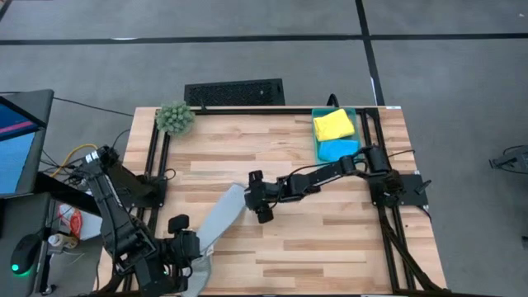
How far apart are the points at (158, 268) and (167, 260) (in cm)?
8.0
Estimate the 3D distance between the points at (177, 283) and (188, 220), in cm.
15.1
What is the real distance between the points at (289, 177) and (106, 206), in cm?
49.5
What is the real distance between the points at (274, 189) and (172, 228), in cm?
30.8
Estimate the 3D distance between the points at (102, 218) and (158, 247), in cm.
13.4
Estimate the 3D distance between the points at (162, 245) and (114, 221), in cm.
12.6
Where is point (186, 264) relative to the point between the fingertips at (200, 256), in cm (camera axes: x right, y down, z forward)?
-1.8, -1.2, -8.0
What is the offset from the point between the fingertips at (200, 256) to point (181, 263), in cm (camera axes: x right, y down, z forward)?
-2.8, -1.7, -8.7
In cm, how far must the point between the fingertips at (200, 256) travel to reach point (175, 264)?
9.8
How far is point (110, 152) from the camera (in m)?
0.657
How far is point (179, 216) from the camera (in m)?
0.689
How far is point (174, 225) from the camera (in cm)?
68.6
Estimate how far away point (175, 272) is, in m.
0.631
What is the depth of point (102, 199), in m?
0.559
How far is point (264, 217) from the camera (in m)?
0.918
